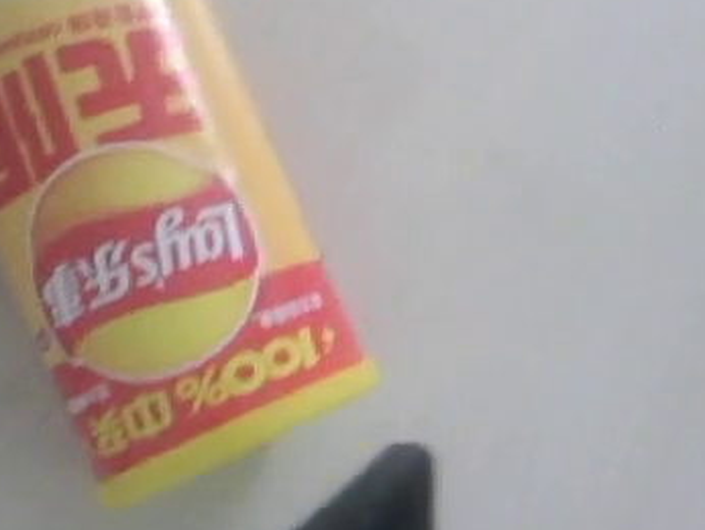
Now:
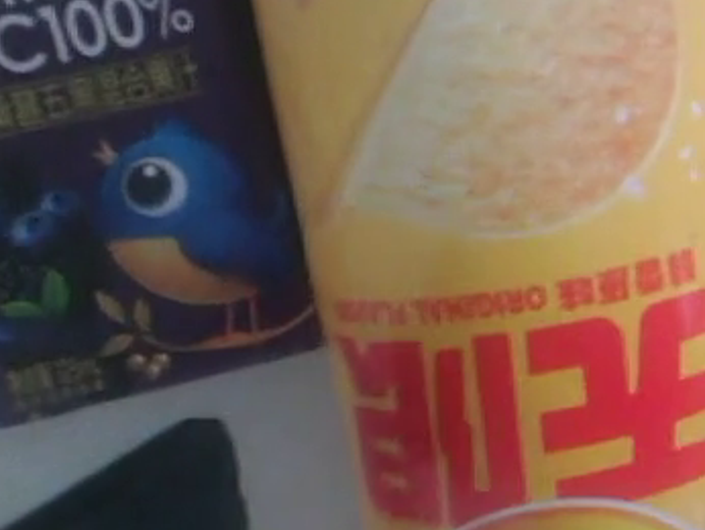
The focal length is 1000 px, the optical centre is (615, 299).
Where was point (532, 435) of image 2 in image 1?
[73, 110]
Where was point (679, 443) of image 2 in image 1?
[170, 109]
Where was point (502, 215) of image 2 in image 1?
out of view
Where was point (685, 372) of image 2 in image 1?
[164, 69]
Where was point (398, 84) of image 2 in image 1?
out of view
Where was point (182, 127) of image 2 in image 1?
out of view
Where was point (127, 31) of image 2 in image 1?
out of view
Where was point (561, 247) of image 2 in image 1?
out of view
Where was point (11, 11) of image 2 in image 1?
out of view
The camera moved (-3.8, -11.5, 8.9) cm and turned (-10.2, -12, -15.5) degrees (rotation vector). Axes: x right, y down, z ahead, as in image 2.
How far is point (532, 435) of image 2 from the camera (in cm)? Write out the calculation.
In image 1: (73, 110)
Lens distortion: too large to triangulate
Depth by eye ~ 12.2 cm
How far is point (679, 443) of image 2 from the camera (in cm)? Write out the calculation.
In image 1: (170, 109)
Lens distortion: small
With the camera's turn undone = (170, 109) rotated by (10.2, 12, 15.5) degrees = (471, -150)
Shift in y = -150 - 443 = -593 px
Pixels from centre = -150 - 299 = -449 px
Depth = (focal length * move down - pixels from centre * move ahead) / shift = (1000 * (-11.5) - (-449) * 8.9) / (-593) = (-11500 - (-3996.1)) / (-593) = -7503.9 / (-593) = 12.7 cm
